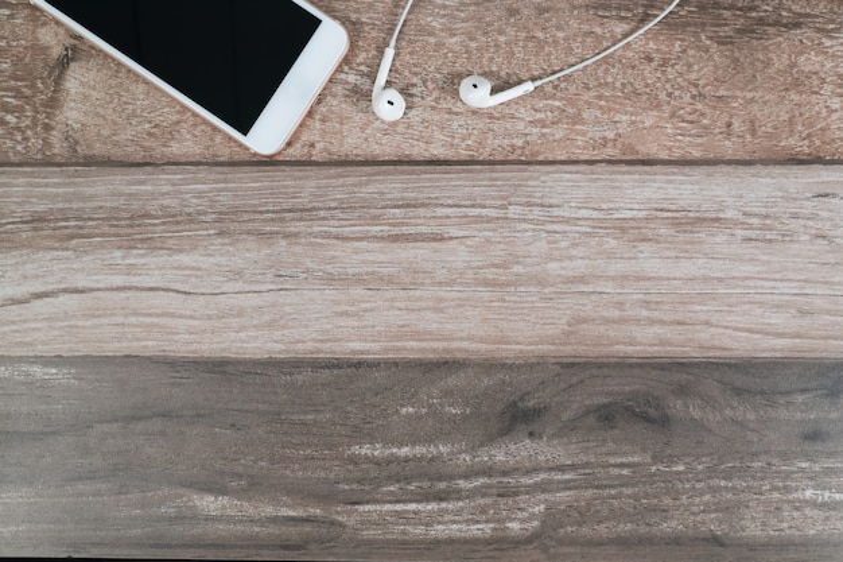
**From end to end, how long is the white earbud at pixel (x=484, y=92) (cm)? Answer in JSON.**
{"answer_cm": 3.7}

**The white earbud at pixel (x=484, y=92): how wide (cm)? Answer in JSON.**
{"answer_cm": 1.4}

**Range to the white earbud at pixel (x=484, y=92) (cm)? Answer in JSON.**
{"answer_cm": 42.7}

